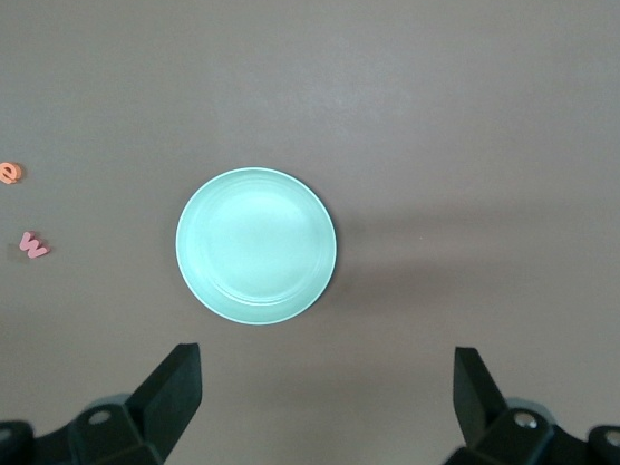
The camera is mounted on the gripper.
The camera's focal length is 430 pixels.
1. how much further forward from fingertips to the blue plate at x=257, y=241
38.5 cm.
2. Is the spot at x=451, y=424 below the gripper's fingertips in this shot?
Yes.
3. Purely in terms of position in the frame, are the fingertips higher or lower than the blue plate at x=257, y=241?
Lower.
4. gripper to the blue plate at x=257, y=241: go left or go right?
Left.
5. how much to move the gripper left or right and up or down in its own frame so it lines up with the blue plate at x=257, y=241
Left 11.6 cm; down 3.9 cm.
